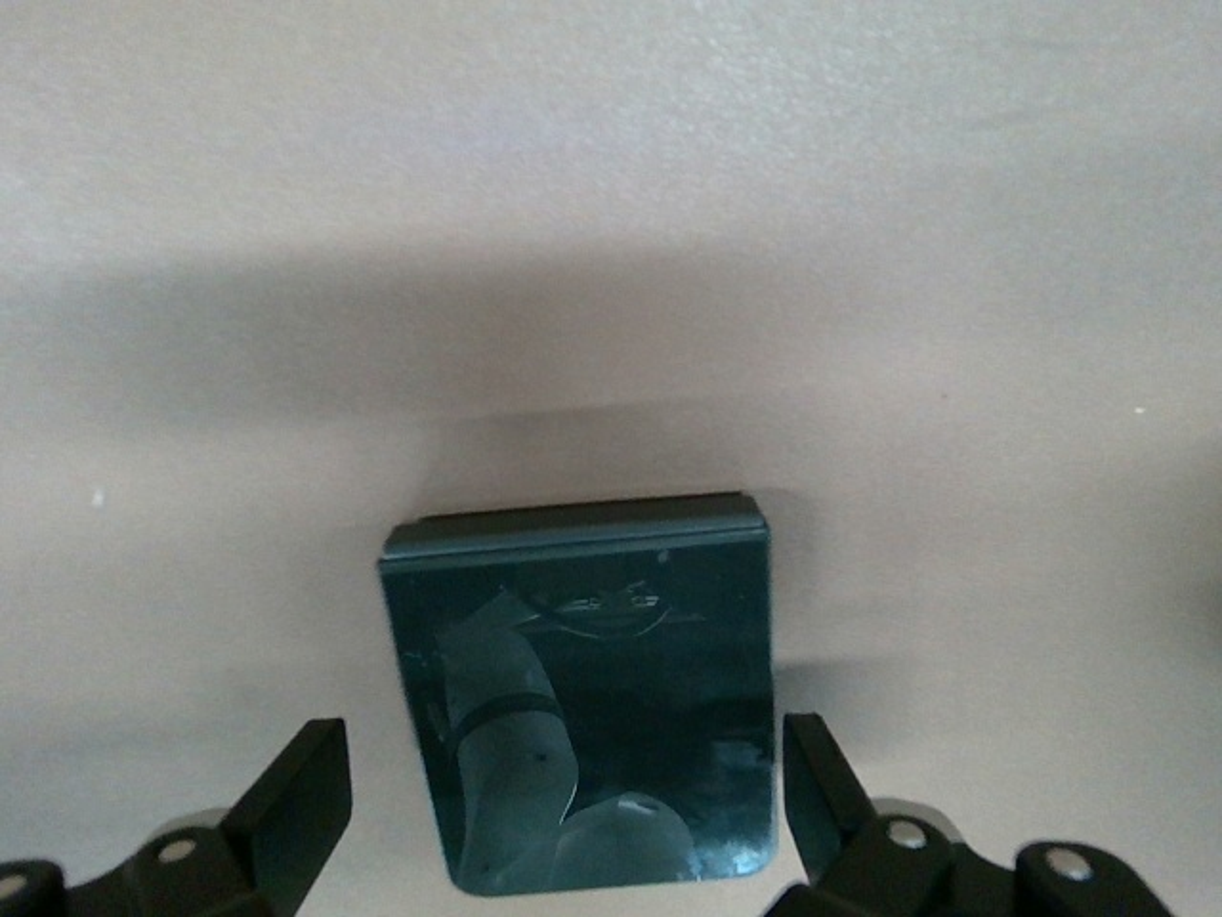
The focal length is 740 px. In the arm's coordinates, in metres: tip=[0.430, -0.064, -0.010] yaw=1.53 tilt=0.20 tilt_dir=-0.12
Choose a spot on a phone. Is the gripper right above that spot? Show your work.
Phone: at (583, 707)
Going straight down, the gripper lands at: (566, 730)
Gap right in the picture ~ 0.004 m
Gap up in the picture ~ 0.017 m
Picture right, in the arm's axes = (cos(yaw), sin(yaw)) = (cos(1.53), sin(1.53)) = (0.041, 0.999)
Picture up, in the arm's axes = (-sin(yaw), cos(yaw)) = (-0.999, 0.041)
Move = gap right * picture right + gap up * picture up = 0.004 * (0.041, 0.999) + 0.017 * (-0.999, 0.041) = (-0.017, 0.005) m
New position = tip + move = (0.430, -0.064) + (-0.017, 0.005) = (0.413, -0.059) m
Distance to move = sqrt((-0.017)**2 + 0.005**2) = 0.018 m
Lined up (within 0.02 m)? 0.018 < 0.02, so yes
